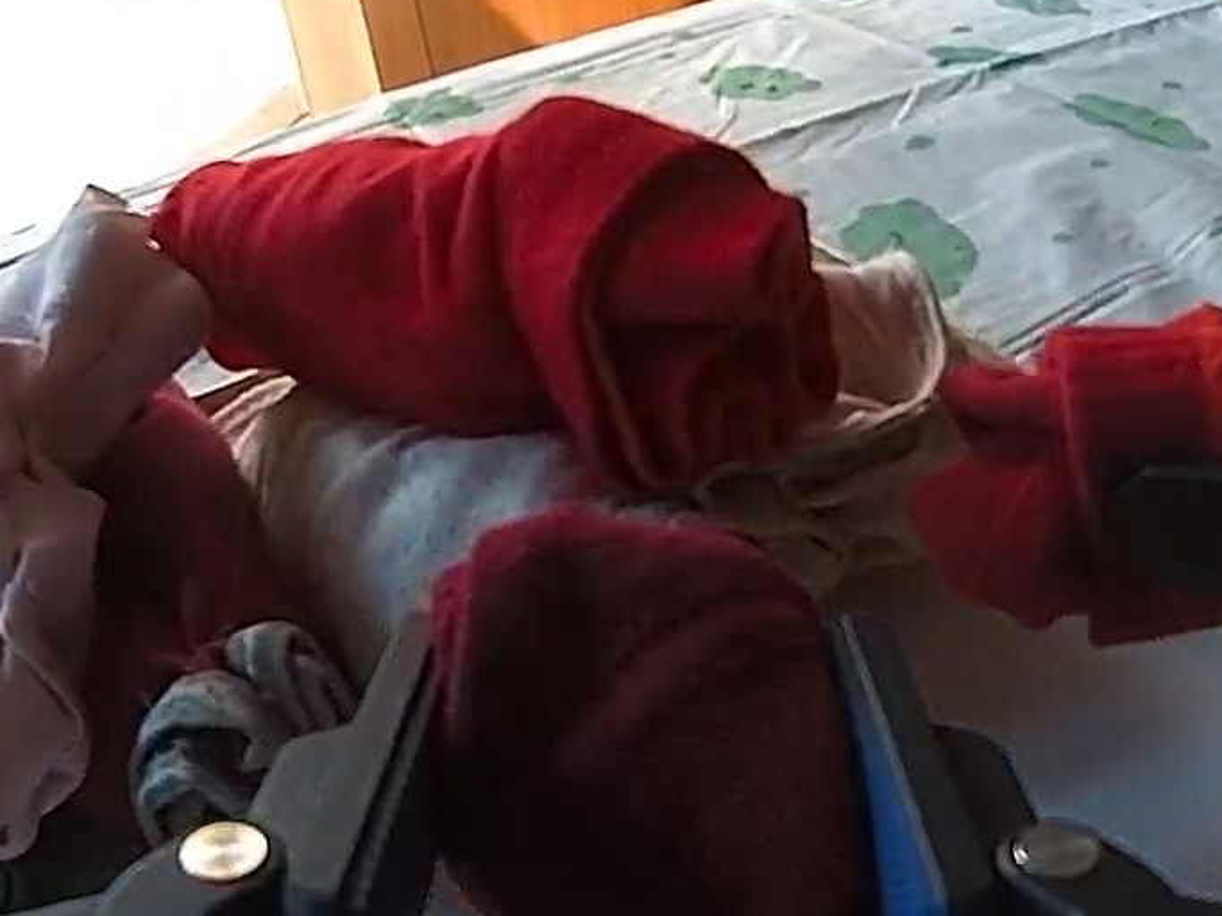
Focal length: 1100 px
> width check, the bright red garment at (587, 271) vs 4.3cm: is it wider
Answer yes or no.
yes
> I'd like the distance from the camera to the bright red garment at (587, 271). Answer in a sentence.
The bright red garment at (587, 271) sits 16.7cm from the camera.
